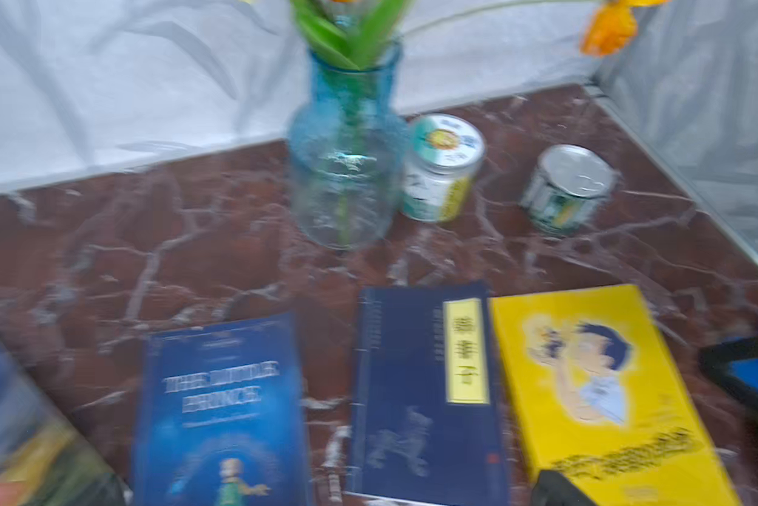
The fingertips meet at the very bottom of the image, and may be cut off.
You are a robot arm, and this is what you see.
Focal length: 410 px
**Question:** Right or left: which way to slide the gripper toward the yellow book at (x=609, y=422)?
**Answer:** right

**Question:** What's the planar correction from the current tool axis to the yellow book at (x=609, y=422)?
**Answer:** right 9.9 in, down 7.6 in

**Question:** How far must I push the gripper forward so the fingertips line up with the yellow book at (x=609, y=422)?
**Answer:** approximately 7.8 in

